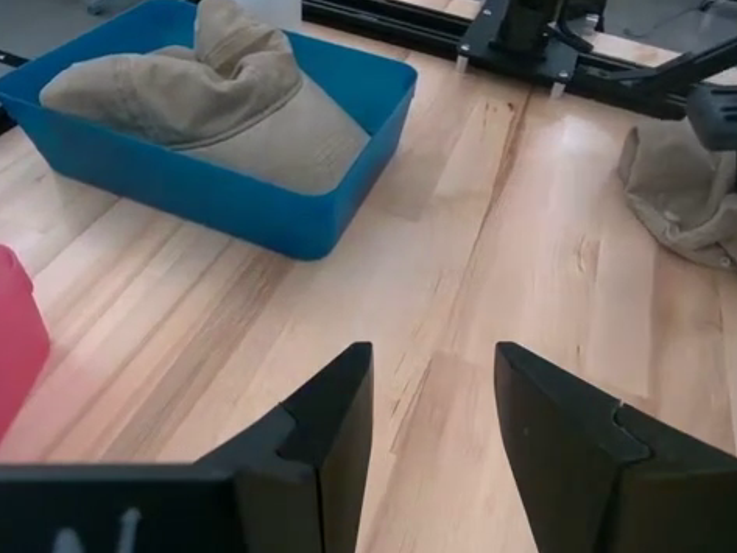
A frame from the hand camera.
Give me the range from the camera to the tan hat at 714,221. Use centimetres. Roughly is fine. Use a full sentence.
The z-distance from the camera to the tan hat at 714,221 is 36 centimetres.
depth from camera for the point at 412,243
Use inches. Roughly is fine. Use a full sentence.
In this image, the depth of the point at 412,243 is roughly 15 inches.
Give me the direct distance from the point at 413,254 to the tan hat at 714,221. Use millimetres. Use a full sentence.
The tan hat at 714,221 lies at a distance from the point at 413,254 of about 227 millimetres.
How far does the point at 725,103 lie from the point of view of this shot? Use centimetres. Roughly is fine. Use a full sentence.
The camera sees the point at 725,103 at a depth of 33 centimetres.
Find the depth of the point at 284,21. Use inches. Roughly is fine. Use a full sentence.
From the viewpoint of this photo, the point at 284,21 is 21 inches away.
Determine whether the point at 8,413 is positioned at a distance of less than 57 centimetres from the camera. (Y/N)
Y.
